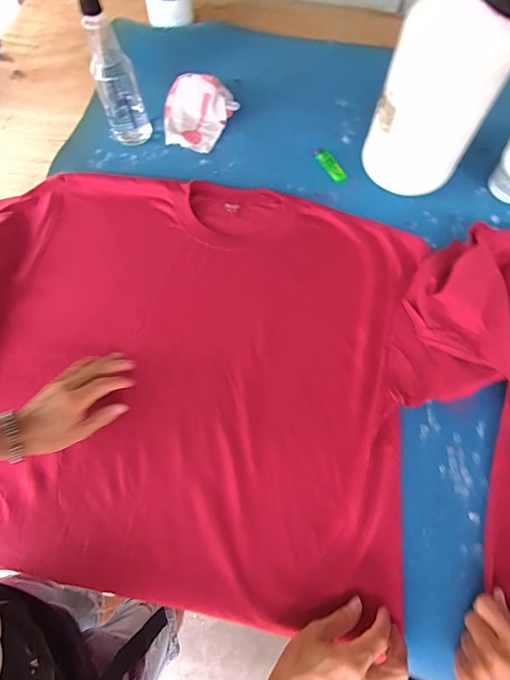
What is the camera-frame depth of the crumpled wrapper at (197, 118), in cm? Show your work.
Edge pixels: (202, 74), (202, 154)
True size across the line of sight ≈ 14.9 cm
Apparent size = 154 - 74 = 80 px
Focal length ≈ 360 px
Depth = focal length · true size / apparent size = 360 · 14.9 / 80 = 67.0 cm
